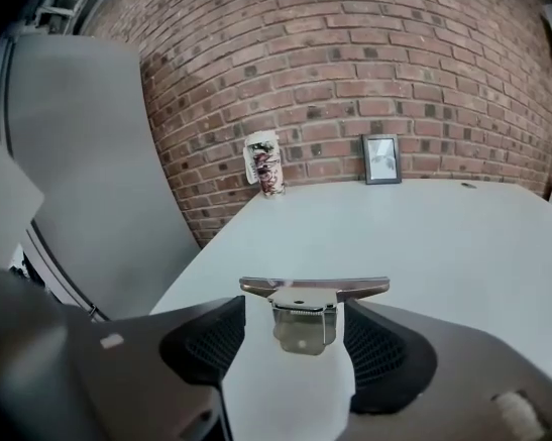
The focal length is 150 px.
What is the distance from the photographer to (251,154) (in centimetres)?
38.7

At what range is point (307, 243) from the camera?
0.760 feet

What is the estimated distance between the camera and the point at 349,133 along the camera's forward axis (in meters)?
0.384

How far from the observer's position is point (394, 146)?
34.3cm

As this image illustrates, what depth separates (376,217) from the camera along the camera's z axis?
0.814 ft

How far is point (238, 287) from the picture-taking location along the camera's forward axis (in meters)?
0.186

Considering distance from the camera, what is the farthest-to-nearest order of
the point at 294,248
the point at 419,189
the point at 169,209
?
1. the point at 169,209
2. the point at 419,189
3. the point at 294,248

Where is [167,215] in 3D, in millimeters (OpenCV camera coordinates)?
(-433, -22, 550)

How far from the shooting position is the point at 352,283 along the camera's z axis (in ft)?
0.464

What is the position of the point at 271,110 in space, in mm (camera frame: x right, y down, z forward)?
(-18, -331, 408)

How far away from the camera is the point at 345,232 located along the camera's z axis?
233 millimetres

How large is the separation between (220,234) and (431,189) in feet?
1.823

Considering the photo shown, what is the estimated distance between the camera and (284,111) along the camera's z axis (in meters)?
0.402

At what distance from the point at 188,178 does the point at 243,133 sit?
0.318 metres

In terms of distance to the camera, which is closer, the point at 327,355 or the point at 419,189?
the point at 327,355

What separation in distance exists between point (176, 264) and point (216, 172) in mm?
407

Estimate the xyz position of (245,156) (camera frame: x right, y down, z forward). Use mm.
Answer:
(-84, -173, 402)

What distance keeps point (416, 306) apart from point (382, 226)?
0.149m

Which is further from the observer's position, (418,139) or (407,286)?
(418,139)

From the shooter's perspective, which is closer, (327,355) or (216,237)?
(327,355)

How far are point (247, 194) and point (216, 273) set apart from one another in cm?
40.1

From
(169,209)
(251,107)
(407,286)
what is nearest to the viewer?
(407,286)

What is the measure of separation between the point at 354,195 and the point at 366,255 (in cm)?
21.9
